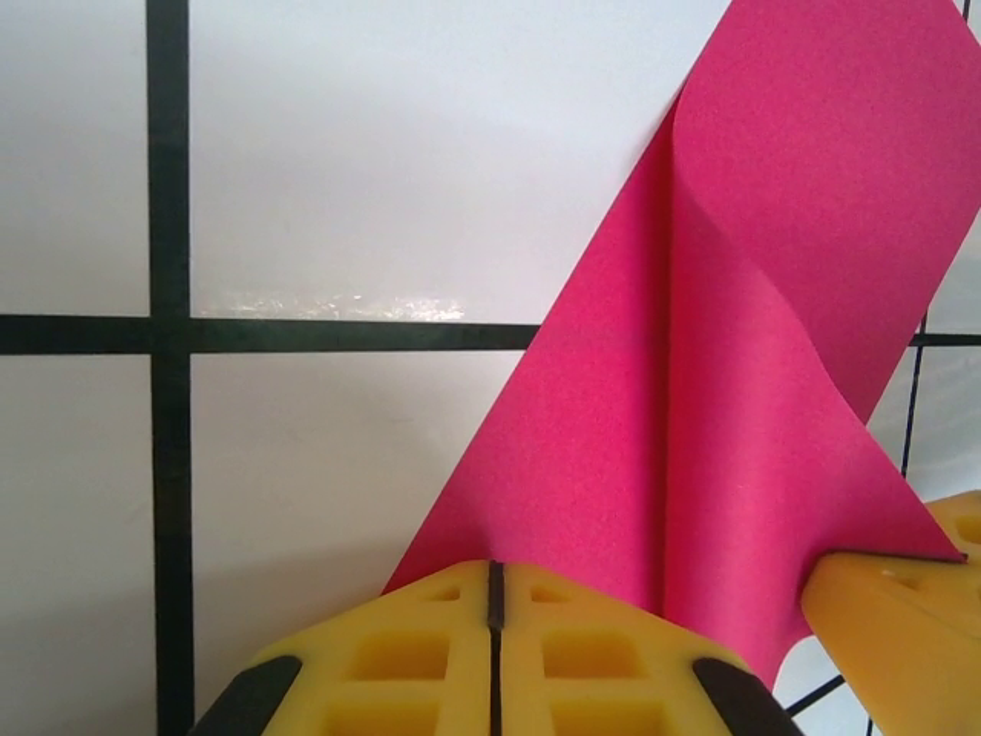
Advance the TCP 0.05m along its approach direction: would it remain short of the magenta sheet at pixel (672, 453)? no
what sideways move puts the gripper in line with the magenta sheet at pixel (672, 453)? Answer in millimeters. 33mm right
